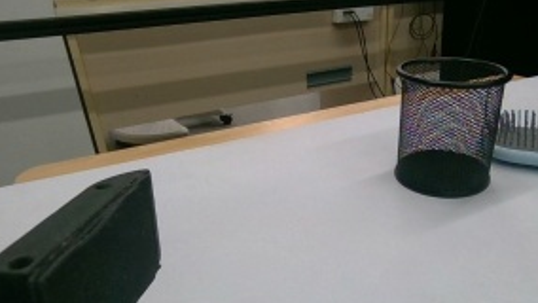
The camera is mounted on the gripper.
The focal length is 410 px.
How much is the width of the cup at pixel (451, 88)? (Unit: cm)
I'd say 7.5 centimetres.
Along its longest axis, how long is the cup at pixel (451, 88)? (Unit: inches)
It measures roughly 4.9 inches.
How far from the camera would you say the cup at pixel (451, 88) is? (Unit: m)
The depth is 0.299 metres.
